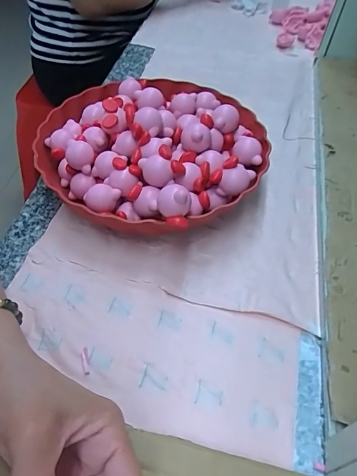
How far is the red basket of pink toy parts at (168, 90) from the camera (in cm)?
42.0
